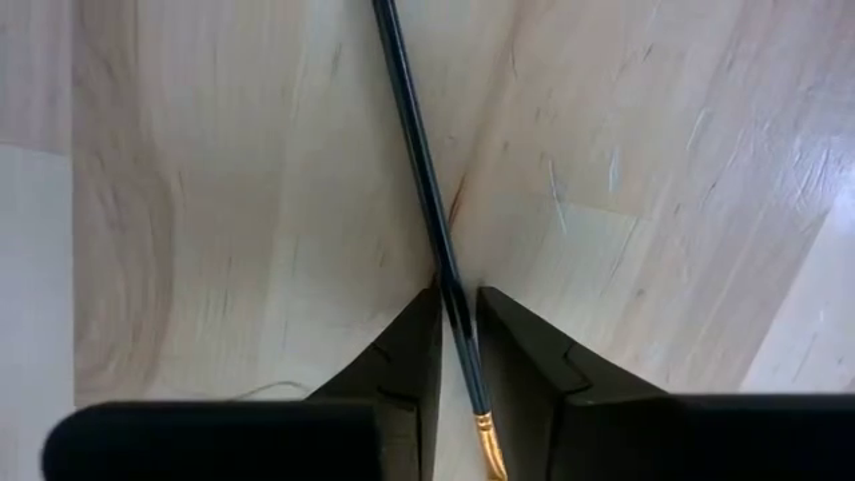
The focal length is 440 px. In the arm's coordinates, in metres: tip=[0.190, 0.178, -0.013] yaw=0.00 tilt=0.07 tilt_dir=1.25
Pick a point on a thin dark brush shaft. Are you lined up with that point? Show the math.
Thin dark brush shaft: at (444, 258)
Going straight down, the gripper lands at: (466, 311)
Offset right in the picture ≈ -0.006 m
Offset up in the picture ≈ 0.015 m
Picture right, in the arm's axes = (cos(yaw), sin(yaw)) = (cos(0.00), sin(0.00)) = (1.000, 0.000)
Picture up, in the arm's axes = (-sin(yaw), cos(yaw)) = (0.000, 1.000)
Move = offset right × picture right + offset up × picture up = -0.006 × (1.000, 0.000) + 0.015 × (0.000, 1.000) = (-0.006, 0.015) m
Goal = tip + move = (0.190, 0.178) + (-0.006, 0.015) = (0.184, 0.193) m
Distance to move = √((-0.006)² + 0.015²) = 0.016 m
Lined up (within 0.02 m)? 0.016 < 0.02, so yes
